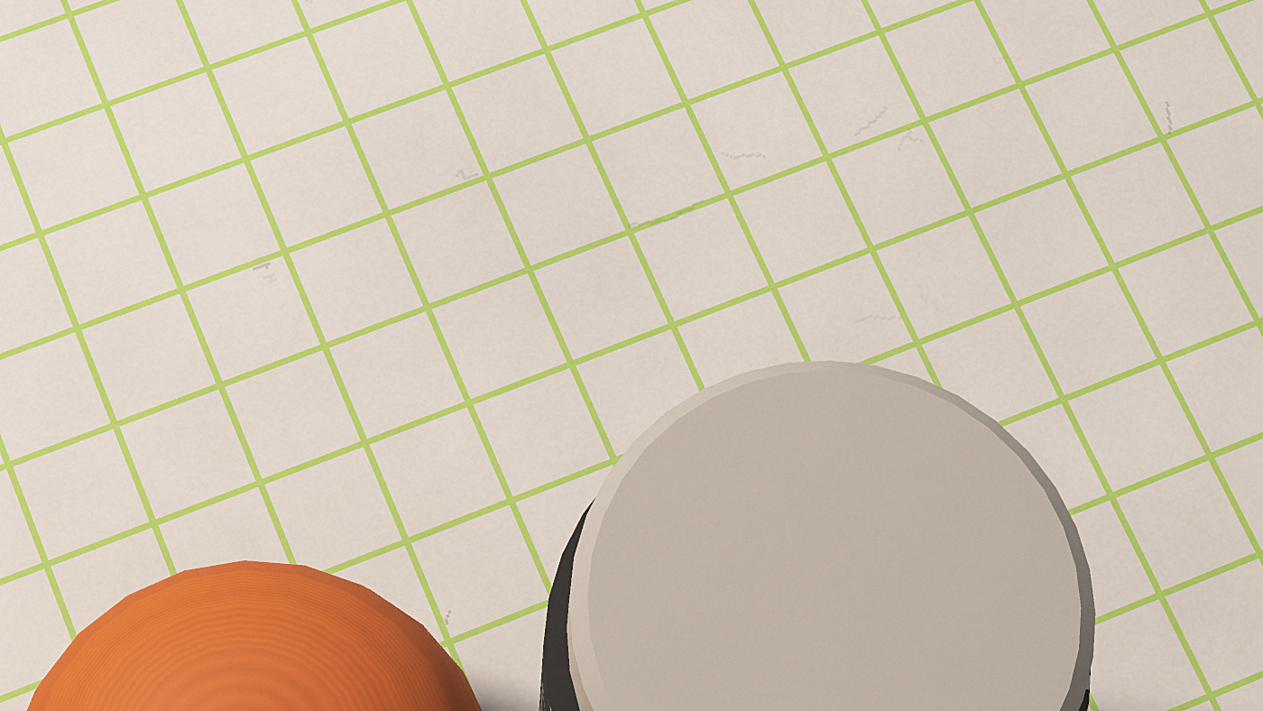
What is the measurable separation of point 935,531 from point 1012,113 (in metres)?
0.172

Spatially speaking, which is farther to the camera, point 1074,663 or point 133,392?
point 133,392

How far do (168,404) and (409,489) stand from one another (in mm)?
40

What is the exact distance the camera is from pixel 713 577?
1.244ft

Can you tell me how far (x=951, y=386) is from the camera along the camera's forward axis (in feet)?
1.718

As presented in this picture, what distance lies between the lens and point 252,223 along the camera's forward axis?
20.81 inches

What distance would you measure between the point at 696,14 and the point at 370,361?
0.263ft

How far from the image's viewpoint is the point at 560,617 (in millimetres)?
396

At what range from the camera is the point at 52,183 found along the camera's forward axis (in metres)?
0.529

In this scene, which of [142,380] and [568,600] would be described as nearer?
[568,600]

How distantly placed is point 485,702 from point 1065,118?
5.32 inches

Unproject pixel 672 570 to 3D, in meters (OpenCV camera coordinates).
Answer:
(0.005, 0.024, 0.379)

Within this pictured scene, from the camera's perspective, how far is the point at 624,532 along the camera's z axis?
0.381 m

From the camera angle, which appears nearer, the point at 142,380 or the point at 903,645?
the point at 903,645

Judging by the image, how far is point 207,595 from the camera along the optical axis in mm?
449

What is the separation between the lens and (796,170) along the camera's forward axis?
536 mm

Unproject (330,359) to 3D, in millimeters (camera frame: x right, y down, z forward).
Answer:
(-47, 1, 521)

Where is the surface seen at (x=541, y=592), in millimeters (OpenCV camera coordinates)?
(-14, 36, 509)

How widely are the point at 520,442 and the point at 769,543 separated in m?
0.140

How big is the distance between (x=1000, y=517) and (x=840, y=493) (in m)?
0.019

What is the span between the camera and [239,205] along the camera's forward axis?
1.737 feet
